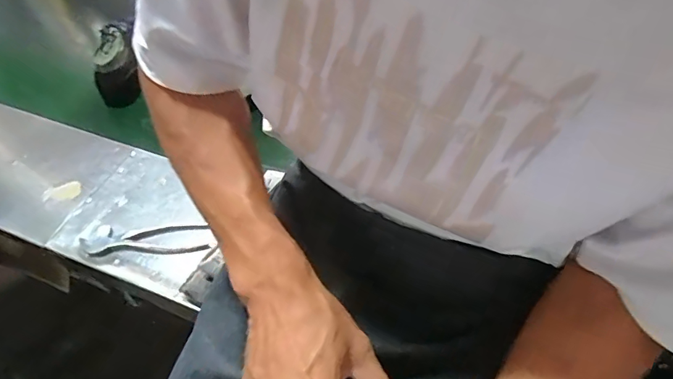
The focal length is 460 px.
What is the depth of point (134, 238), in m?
0.687
